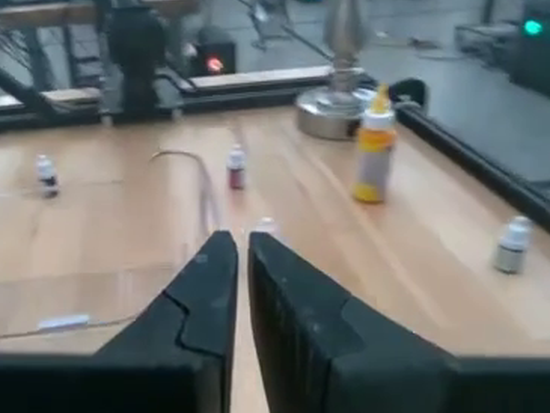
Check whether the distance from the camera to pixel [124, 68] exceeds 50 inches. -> no
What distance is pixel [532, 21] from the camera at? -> About 3.764 meters from the camera.
